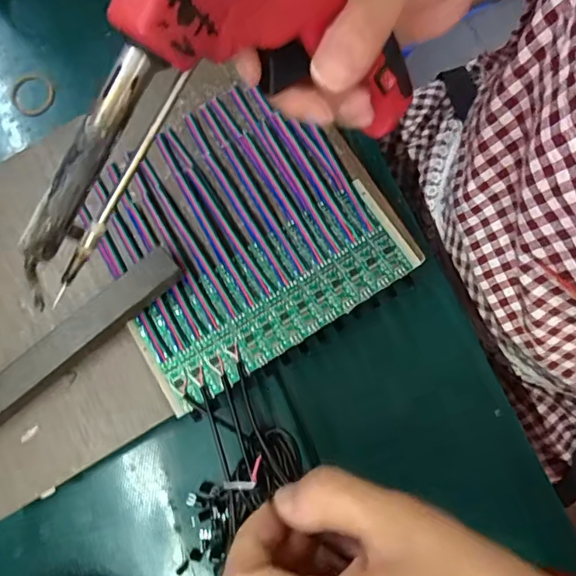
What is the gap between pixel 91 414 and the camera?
27.4 cm

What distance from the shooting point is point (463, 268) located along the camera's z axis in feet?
1.216

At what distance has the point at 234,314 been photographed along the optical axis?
0.283 m

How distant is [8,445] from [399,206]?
11.20 inches

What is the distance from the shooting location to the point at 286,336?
0.911ft

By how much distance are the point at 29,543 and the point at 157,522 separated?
0.273 feet

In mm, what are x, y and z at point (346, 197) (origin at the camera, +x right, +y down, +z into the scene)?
(35, -55, 299)

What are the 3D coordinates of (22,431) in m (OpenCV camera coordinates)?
(-0.156, 0.084, 0.273)

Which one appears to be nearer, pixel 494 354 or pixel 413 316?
pixel 413 316

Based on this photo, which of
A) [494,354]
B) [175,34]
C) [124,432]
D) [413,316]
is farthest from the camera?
[494,354]

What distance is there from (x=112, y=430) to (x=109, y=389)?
0.024 metres

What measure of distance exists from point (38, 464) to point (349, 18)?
277 millimetres

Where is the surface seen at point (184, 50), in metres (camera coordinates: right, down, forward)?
(-0.036, -0.081, 0.165)

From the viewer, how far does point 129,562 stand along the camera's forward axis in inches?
11.36

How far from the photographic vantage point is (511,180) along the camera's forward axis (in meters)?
0.287

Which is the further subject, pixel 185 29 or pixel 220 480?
pixel 220 480

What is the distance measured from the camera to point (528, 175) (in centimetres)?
24.1

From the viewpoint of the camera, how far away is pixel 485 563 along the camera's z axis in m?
0.170

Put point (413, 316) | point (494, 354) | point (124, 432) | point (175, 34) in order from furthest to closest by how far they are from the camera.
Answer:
point (494, 354)
point (413, 316)
point (124, 432)
point (175, 34)

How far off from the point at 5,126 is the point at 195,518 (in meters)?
0.310

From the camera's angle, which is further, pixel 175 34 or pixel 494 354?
pixel 494 354

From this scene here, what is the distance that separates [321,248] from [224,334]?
0.077 meters

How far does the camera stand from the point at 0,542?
0.289 meters
